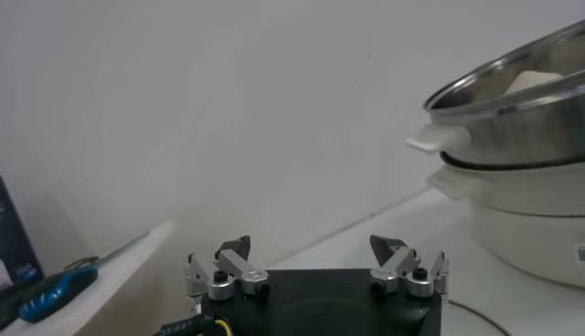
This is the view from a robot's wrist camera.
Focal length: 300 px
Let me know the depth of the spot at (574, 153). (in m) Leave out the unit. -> 0.241
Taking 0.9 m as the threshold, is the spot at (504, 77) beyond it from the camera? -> No.
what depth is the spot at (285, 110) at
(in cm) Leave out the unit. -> 64.2
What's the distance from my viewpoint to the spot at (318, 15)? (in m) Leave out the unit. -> 0.607
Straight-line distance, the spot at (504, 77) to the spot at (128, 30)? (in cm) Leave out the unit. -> 68.7
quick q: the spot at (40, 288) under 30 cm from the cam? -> No.
